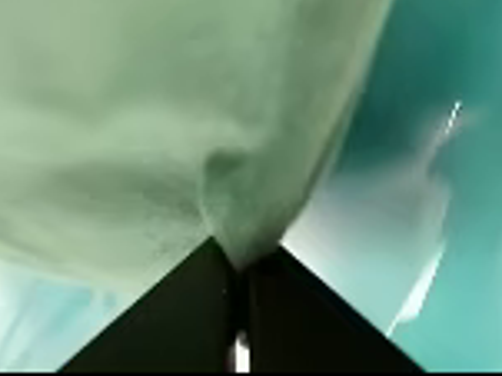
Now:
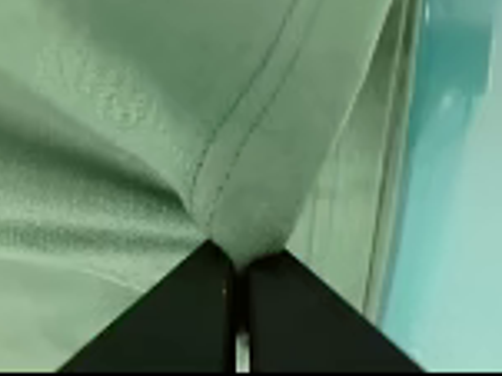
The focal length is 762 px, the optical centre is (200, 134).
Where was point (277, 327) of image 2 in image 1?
on the gripper
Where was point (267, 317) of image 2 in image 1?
on the gripper
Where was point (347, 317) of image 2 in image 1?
on the gripper
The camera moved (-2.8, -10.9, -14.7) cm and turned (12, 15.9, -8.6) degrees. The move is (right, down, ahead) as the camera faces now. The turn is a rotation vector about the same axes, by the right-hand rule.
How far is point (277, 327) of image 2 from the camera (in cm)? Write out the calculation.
In image 1: it moves with the camera, so can't triangulate
Estimated depth ≈ 12.2 cm
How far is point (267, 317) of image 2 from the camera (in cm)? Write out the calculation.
In image 1: it moves with the camera, so can't triangulate
Estimated depth ≈ 12.6 cm
